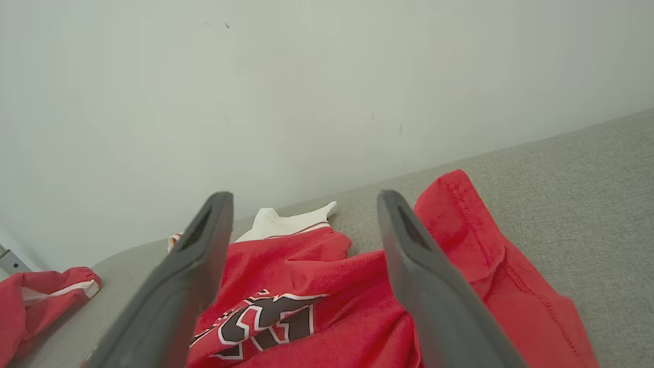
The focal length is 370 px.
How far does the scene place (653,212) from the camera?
9.51 inches

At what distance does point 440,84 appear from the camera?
499 millimetres

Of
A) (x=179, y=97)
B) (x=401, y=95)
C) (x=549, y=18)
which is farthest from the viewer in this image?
(x=179, y=97)

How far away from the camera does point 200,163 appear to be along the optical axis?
662 mm

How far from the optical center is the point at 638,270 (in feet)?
0.70

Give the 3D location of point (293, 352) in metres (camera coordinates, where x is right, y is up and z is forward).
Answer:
(-0.022, -0.111, 0.245)

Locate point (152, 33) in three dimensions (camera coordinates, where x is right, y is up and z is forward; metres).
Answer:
(-0.275, 0.237, 0.545)

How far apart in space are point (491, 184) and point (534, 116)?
0.739 ft

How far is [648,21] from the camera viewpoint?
40.9 cm

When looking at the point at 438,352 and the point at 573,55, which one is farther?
the point at 573,55

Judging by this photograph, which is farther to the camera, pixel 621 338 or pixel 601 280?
pixel 601 280

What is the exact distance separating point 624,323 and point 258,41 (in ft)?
1.64

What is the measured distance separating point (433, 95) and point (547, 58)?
0.476 ft

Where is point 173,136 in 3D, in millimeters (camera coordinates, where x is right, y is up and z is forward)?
(-279, 86, 644)

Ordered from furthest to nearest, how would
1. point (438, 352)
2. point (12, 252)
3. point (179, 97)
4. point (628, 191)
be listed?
1. point (12, 252)
2. point (179, 97)
3. point (628, 191)
4. point (438, 352)

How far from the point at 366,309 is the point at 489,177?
0.638ft

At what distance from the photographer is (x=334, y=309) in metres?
0.24

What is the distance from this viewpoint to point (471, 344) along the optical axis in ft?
0.22

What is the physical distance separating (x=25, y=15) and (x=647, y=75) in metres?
0.94

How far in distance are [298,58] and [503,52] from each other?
274 millimetres

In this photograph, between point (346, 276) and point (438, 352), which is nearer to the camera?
point (438, 352)

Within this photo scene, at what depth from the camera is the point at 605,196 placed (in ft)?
0.89

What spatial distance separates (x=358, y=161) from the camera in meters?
0.59
